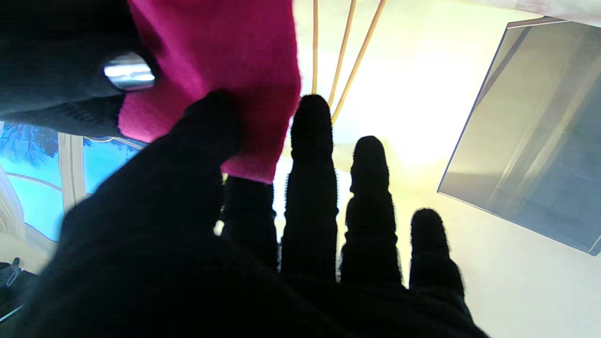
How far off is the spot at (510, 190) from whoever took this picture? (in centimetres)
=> Measured from the camera, the spot at (510, 190) is 54 cm away.
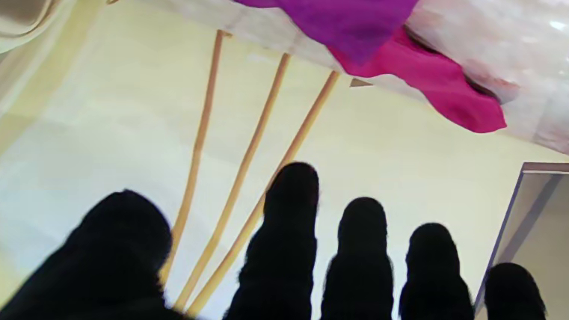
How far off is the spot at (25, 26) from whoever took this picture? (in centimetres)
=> Measured from the camera, the spot at (25, 26) is 61 cm away.
